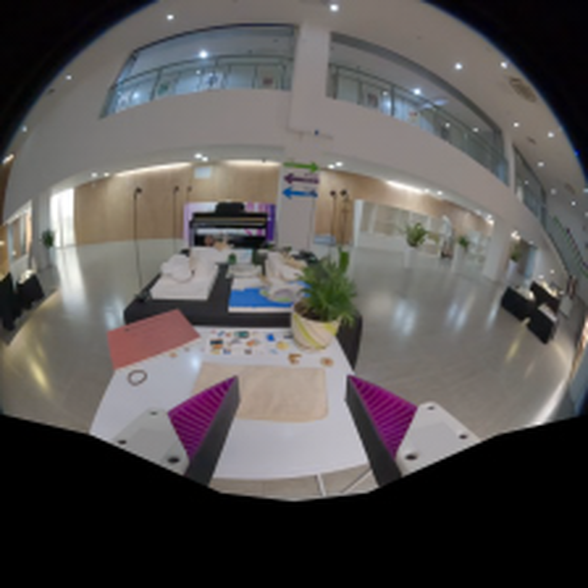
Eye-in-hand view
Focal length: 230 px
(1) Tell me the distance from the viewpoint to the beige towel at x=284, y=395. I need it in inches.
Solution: 23.7
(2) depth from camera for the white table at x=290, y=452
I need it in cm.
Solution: 45.0
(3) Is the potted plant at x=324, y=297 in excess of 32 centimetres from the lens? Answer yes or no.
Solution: Yes.
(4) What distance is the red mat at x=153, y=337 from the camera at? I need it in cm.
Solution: 75.2
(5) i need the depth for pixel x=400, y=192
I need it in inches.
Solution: 232.5
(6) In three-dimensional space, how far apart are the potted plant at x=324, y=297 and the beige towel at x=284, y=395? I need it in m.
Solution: 0.327
